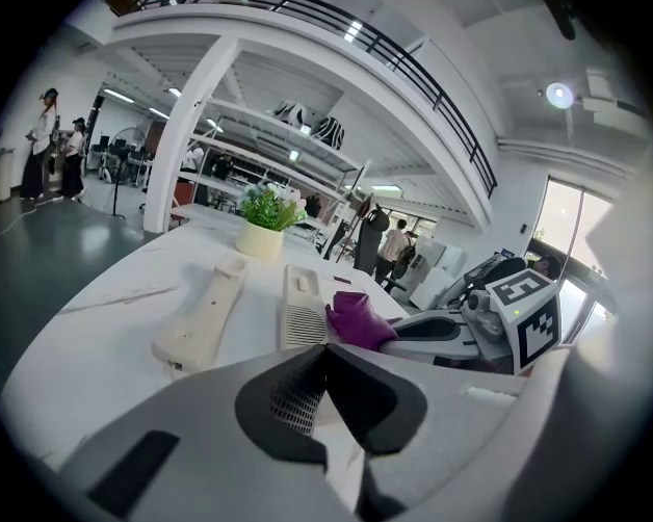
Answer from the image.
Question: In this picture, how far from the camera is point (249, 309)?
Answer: 217mm

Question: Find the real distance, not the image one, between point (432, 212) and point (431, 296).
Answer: 2331mm

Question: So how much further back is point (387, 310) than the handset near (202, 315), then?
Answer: 284mm

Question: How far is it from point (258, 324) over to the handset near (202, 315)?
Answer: 77mm

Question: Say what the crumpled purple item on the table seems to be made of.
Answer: Soft fabric

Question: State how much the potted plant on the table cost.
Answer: I can't tell the plant's price from the photo.

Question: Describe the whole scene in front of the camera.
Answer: A white table in a bright, industrial-style room holds several objects, including a potted plant, two cream devices and a purple item, with robotic equipment close by. Several people are in the background, beneath a curved upper level with a black railing.

